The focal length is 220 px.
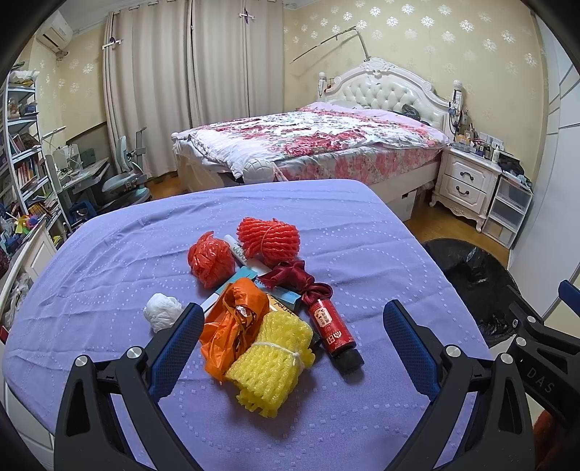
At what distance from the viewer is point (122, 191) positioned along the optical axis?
67.96 inches

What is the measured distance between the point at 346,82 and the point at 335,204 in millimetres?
2662

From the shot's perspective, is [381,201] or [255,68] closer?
[381,201]

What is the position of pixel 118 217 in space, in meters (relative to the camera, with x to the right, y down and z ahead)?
(-0.413, -0.062, 0.405)

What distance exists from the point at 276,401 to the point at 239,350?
55 millimetres

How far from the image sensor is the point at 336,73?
2.242m

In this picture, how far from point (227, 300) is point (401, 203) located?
1.428 m

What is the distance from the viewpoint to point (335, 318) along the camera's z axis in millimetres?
181

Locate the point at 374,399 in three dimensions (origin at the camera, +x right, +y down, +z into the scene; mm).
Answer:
(65, 124, 136)

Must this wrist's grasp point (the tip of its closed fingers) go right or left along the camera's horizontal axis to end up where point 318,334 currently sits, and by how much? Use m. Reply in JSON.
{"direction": "right", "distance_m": 0.023}

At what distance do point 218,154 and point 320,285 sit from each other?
750 mm

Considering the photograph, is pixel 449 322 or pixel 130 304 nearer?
pixel 449 322

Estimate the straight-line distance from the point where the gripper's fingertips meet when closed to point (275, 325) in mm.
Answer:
32

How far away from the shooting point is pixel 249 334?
165mm

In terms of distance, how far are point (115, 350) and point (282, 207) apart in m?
0.333

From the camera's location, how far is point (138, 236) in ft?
1.099

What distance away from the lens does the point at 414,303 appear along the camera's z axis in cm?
20.7

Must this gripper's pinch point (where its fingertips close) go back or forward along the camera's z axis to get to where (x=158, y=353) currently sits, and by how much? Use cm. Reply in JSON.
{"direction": "back", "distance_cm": 6.7}

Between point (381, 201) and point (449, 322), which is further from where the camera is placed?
point (381, 201)

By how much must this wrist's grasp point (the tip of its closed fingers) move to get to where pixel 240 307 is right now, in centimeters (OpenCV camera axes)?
(-3.8, 1.3, 2.6)

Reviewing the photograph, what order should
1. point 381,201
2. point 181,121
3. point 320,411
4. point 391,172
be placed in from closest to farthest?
1. point 320,411
2. point 381,201
3. point 391,172
4. point 181,121

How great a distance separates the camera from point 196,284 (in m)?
0.246

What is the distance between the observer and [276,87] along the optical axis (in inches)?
105.34

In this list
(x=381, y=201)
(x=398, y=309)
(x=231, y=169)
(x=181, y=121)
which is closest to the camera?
(x=398, y=309)

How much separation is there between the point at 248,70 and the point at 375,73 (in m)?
1.656

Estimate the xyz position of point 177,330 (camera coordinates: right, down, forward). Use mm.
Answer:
(-49, 37, 80)

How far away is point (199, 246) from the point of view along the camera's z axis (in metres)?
0.241
